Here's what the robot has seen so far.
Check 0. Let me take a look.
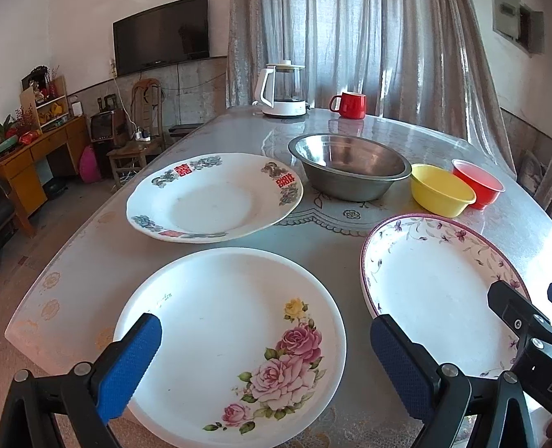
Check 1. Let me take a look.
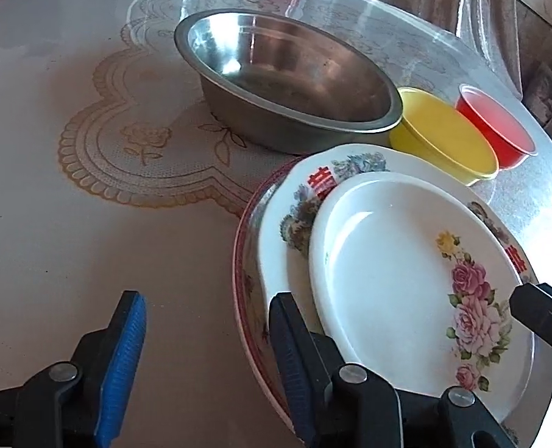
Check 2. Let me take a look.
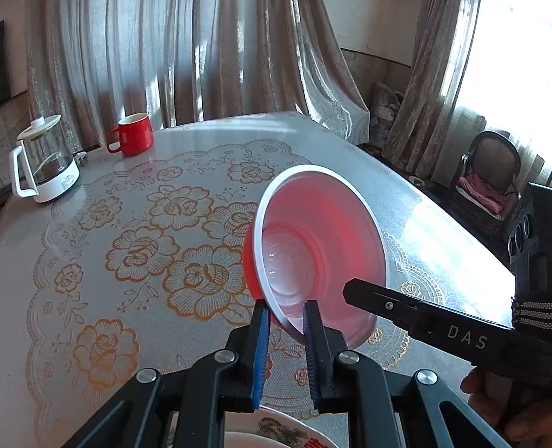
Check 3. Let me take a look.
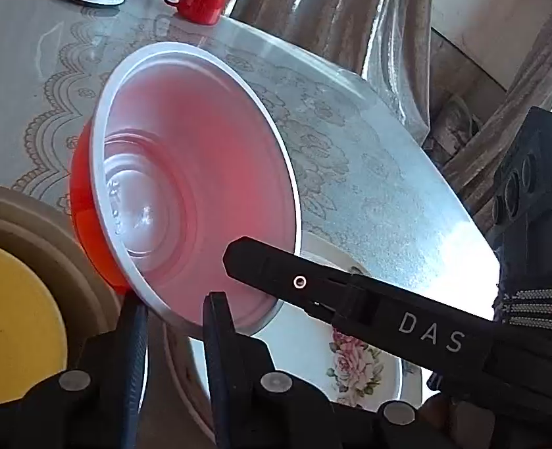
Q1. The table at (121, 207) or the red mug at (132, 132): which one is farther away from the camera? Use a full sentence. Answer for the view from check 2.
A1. Of the table at (121, 207) and the red mug at (132, 132), the one farther from the camera is the red mug.

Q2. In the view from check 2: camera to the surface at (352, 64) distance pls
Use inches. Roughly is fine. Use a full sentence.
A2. From the lens, the surface at (352, 64) is about 80 inches away.

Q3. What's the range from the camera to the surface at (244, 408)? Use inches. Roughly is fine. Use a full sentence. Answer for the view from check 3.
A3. In camera coordinates, the surface at (244, 408) has a depth of 3 inches.

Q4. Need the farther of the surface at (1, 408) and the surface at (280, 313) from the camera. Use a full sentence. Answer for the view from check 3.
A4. In terms of distance to the camera, between the surface at (1, 408) and the surface at (280, 313) the larger belongs to the surface at (280, 313).

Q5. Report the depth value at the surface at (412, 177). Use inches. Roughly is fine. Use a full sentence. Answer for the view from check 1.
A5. The camera is separated from the surface at (412, 177) by 9 inches.

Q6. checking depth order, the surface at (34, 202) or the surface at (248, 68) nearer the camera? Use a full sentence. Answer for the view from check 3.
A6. Between the surface at (34, 202) and the surface at (248, 68), the one closer to the camera is the surface at (34, 202).

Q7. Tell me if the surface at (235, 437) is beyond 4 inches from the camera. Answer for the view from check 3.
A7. no

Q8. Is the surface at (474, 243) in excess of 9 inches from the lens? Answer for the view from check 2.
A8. yes

